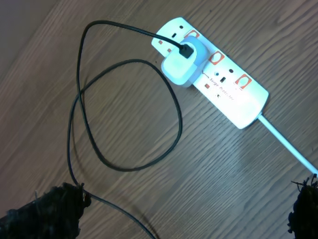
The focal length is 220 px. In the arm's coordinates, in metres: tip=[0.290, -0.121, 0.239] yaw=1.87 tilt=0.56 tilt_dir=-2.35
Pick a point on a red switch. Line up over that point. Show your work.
Red switch: at (190, 35)
Spot straight below the gripper: (239, 147)
Gap right in the image ≈ -0.063 m
Gap up in the image ≈ 0.160 m
Image right, in the arm's axes = (cos(yaw), sin(yaw)) = (cos(1.87), sin(1.87)) = (-0.295, 0.956)
Image up, in the arm's axes = (-sin(yaw), cos(yaw)) = (-0.956, -0.295)
Move = gap right × image right + gap up × image up = -0.063 × (-0.295, 0.956) + 0.160 × (-0.956, -0.295) = (-0.134, -0.107) m
New position = tip + move = (0.290, -0.121) + (-0.134, -0.107) = (0.156, -0.228) m
Length of the move = √((-0.134)² + (-0.107)²) = 0.171 m
Lined up already (within 0.02 m)? 0.171 ≥ 0.02, so no
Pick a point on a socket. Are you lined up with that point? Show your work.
Socket: at (231, 89)
Spot straight below the gripper: (239, 147)
Gap right in the image ≈ -0.009 m
Gap up in the image ≈ 0.084 m
Image right, in the arm's axes = (cos(yaw), sin(yaw)) = (cos(1.87), sin(1.87)) = (-0.295, 0.956)
Image up, in the arm's axes = (-sin(yaw), cos(yaw)) = (-0.956, -0.295)
Move = gap right × image right + gap up × image up = -0.009 × (-0.295, 0.956) + 0.084 × (-0.956, -0.295) = (-0.078, -0.033) m
New position = tip + move = (0.290, -0.121) + (-0.078, -0.033) = (0.212, -0.154) m
Length of the move = √((-0.078)² + (-0.033)²) = 0.085 m
Lined up (within 0.02 m)? 0.085 ≥ 0.02, so no
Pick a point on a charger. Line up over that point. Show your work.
Charger: at (180, 123)
Spot straight below the gripper: (239, 147)
Gap right in the image ≈ -0.094 m
Gap up in the image ≈ 0.037 m
Image right, in the arm's axes = (cos(yaw), sin(yaw)) = (cos(1.87), sin(1.87)) = (-0.295, 0.956)
Image up, in the arm's axes = (-sin(yaw), cos(yaw)) = (-0.956, -0.295)
Move = gap right × image right + gap up × image up = -0.094 × (-0.295, 0.956) + 0.037 × (-0.956, -0.295) = (-0.008, -0.101) m
New position = tip + move = (0.290, -0.121) + (-0.008, -0.101) = (0.282, -0.222) m
Length of the move = √((-0.008)² + (-0.101)²) = 0.101 m
Lined up already (within 0.02 m)? 0.101 ≥ 0.02, so no
